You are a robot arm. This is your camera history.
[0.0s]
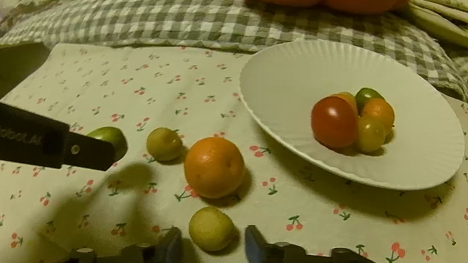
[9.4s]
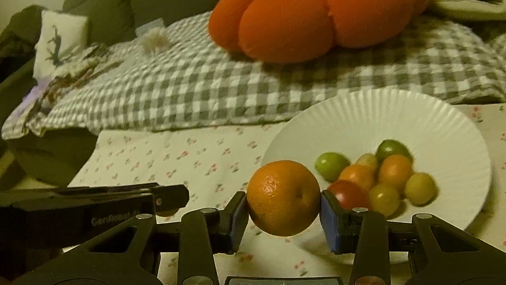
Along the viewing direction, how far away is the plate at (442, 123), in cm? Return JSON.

{"value_cm": 26.6}

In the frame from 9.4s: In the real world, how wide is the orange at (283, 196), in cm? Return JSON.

{"value_cm": 3.3}

